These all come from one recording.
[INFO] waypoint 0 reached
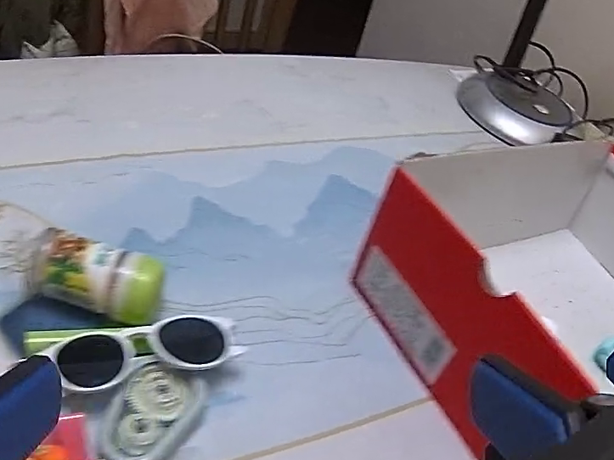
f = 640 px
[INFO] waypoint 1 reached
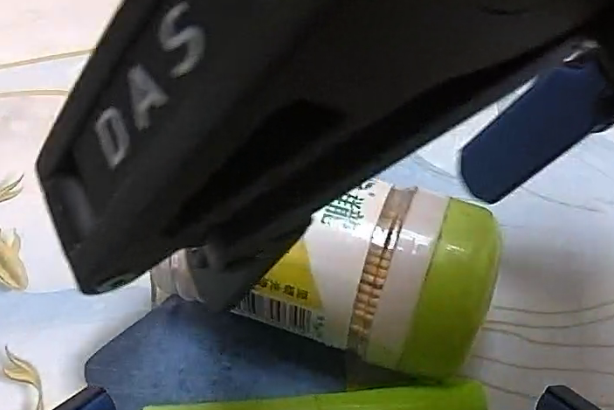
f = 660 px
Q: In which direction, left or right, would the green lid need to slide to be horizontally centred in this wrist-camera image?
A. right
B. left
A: B.
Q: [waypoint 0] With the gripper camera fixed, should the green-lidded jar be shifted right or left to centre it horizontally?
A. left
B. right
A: B.
